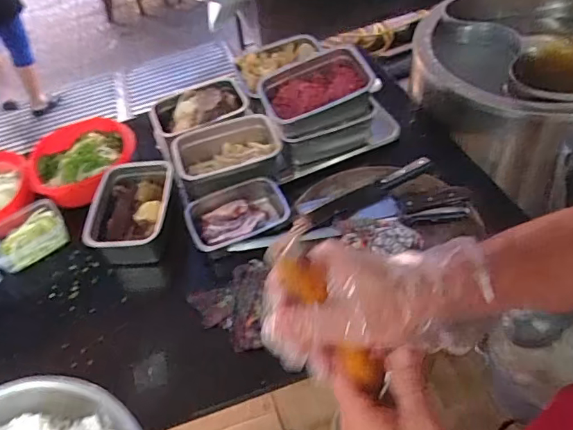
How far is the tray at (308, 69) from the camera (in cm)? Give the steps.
Opposite edges: (267, 115), (373, 71)
True size ≈ 24.1 cm
Size in pixels = √((373 - 267)² + (115 - 71)²) = 115 px
Focal length ≈ 490 px
Distance = focal length × true size / size in pixels = 490 × 24.1 / 115 = 102.7 cm
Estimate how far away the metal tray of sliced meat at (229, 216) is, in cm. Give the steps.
Opposite edges: (189, 234), (283, 193)
True size ≈ 20.0 cm
Size in pixels = √((283 - 189)² + (234 - 193)²) = 103 px
Distance = focal length × true size / size in pixels = 490 × 20.0 / 103 = 95.1 cm
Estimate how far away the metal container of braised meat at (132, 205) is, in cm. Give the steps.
Opposite edges: (128, 163), (128, 265)
True size ≈ 20.9 cm
Size in pixels = 265 - 163 = 102 px
Distance = focal length × true size / size in pixels = 490 × 20.9 / 102 = 100.4 cm
